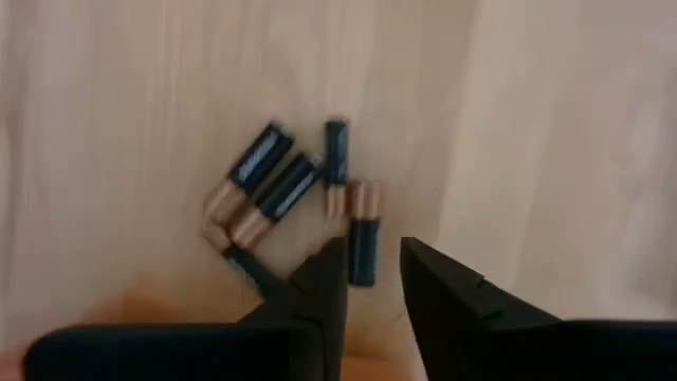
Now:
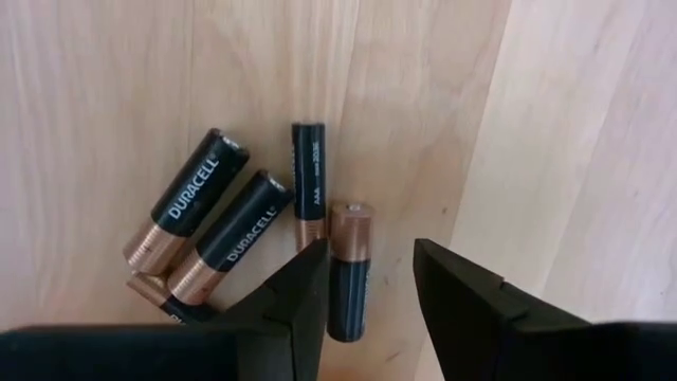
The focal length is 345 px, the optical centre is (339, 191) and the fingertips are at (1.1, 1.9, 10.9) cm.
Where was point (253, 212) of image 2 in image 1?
[296, 178]
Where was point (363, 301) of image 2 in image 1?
[374, 252]
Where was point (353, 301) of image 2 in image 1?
[367, 250]
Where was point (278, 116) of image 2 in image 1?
[315, 118]
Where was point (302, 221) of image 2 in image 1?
[329, 190]
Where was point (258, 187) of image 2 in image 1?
[301, 162]
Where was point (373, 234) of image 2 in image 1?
[383, 200]
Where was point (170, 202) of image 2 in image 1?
[240, 168]
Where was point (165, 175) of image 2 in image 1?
[237, 150]
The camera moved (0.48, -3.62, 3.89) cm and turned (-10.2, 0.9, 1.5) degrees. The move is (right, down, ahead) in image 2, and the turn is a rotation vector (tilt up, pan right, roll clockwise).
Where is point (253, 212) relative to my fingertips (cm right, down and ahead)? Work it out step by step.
In image 1: (296, 178)
Lens distortion: small
Without the rotation = (296, 178) rotated by (10.2, -0.9, -1.5) degrees = (288, 117)
Disparity in y = 117 - 212 = -95 px
Pixels from centre = 117 - 191 = -74 px
Depth = (focal length × move down - pixels from centre × move ahead) / disparity = (345 × (-3.62) - (-74) × 3.89) / (-95) = (-1248.9 - (-287.86)) / (-95) = -961.04 / (-95) = 10.1 cm
Right of the camera = (x - centre x) × depth / focal length = (253 - 339) × 10.1 / 345 = -2.5 cm
Down from the camera = (y - centre y) × depth / focal length = (212 - 191) × 10.1 / 345 = 0.6 cm
From the fingertips = (right, down, depth) - fingertips = (-2.5, 0.6, 10.1) - (1.1, 1.9, 10.9) = (-3.6, -1.3, -0.8) cm
Between the fingers? maybe
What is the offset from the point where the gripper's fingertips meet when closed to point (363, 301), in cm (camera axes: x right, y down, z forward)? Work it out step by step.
In image 1: (374, 252)
Lens distortion: small
Without the rotation = (374, 252) rotated by (10.2, -0.9, -1.5) degrees = (369, 189)
Disparity in y = 189 - 301 = -112 px
Pixels from centre = 189 - 191 = -2 px
Depth = (focal length × move down - pixels from centre × move ahead) / disparity = (345 × (-3.62) - (-2) × 3.89) / (-112) = (-1248.9 - (-7.78)) / (-112) = -1241.12 / (-112) = 11.1 cm
Right of the camera = (x - centre x) × depth / focal length = (363 - 339) × 11.1 / 345 = 0.8 cm
Down from the camera = (y - centre y) × depth / focal length = (301 - 191) × 11.1 / 345 = 3.5 cm
From the fingertips = (right, down, depth) - fingertips = (0.8, 3.5, 11.1) - (1.1, 1.9, 10.9) = (-0.3, 1.6, 0.2) cm
Between the fingers? maybe
